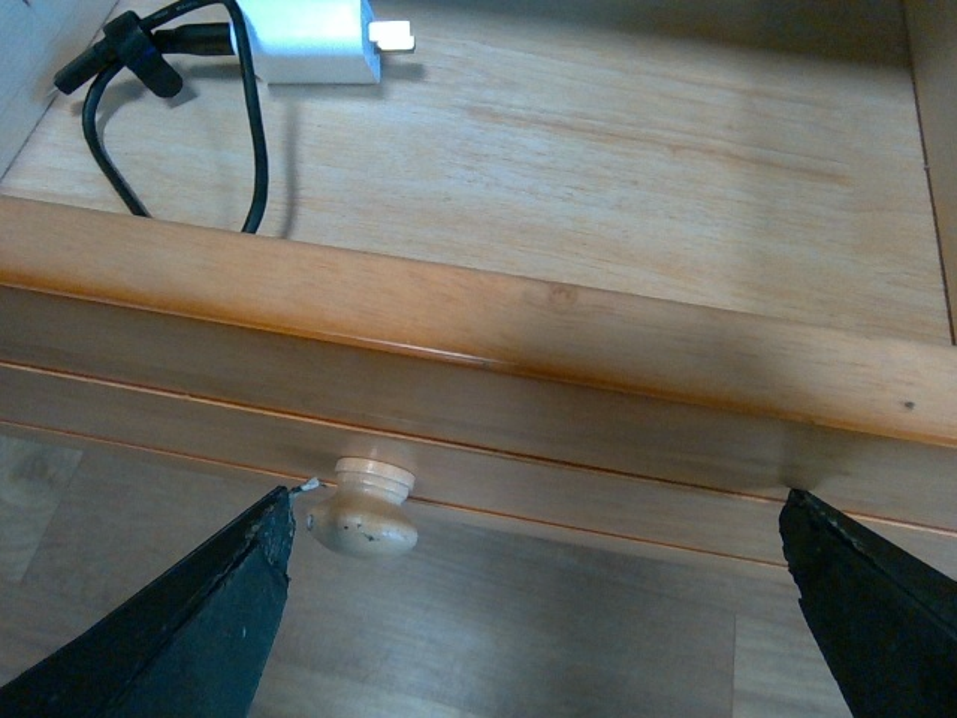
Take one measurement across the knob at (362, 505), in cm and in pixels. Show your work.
Real size ≈ 1.9 cm
Edge pixels: (362, 458), (362, 557)
Apparent size = 557 − 458 = 99 px
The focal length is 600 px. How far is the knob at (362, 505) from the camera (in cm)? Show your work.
Depth = focal length × real size / apparent size = 600 × 1.9 / 99 = 11.5 cm
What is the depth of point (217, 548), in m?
0.081
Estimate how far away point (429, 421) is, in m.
0.094
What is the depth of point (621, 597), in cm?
43.6
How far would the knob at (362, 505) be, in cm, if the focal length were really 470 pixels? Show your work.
Depth = focal length × real size / apparent size = 470 × 1.9 / 99 = 9.0 cm
